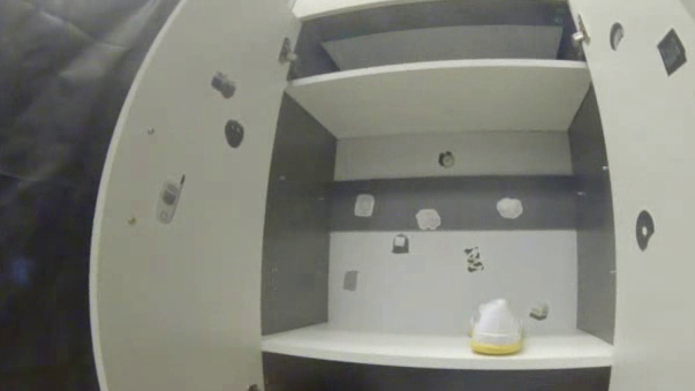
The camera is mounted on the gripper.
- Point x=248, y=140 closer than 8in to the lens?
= No
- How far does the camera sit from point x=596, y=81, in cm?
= 40.7
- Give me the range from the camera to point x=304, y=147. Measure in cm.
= 71.0
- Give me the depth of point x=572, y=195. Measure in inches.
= 25.9
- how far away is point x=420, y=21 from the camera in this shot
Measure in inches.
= 24.9
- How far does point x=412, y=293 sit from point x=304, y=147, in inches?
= 15.6
